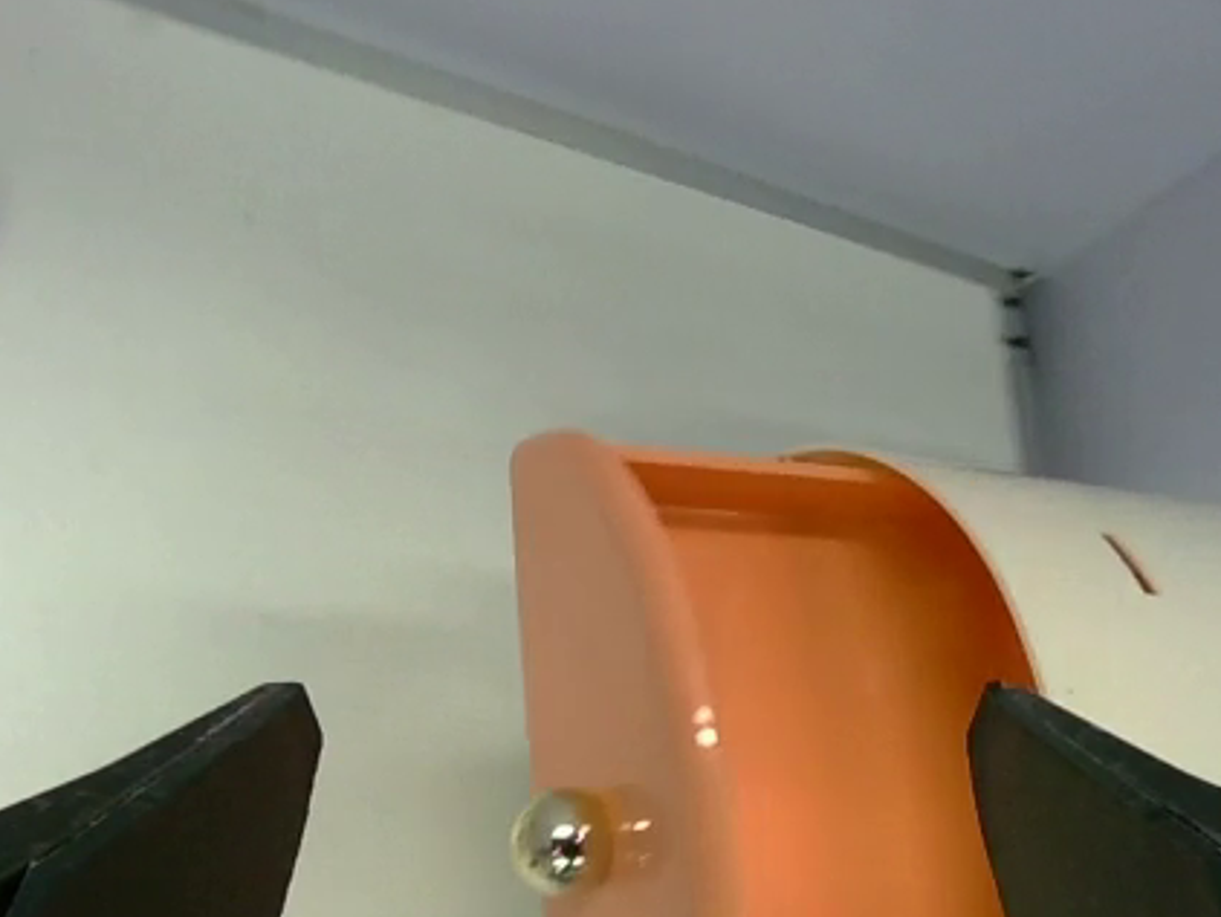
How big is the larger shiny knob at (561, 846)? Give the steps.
Actual span: about 2.0 cm
Edge pixels: (548, 793), (572, 888)
Apparent span = sqrt((572 - 548)^2 + (888 - 793)^2) = 98 px
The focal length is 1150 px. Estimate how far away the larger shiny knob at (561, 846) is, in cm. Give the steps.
Distance from the camera = focal length * actual span / apparent span = 1150 * 2.0 / 98 = 23.5 cm
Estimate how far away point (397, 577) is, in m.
0.46
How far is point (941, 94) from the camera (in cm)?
58.6
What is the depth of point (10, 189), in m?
0.43
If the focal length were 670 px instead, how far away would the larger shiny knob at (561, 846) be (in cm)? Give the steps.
Distance from the camera = focal length * actual span / apparent span = 670 * 2.0 / 98 = 13.7 cm
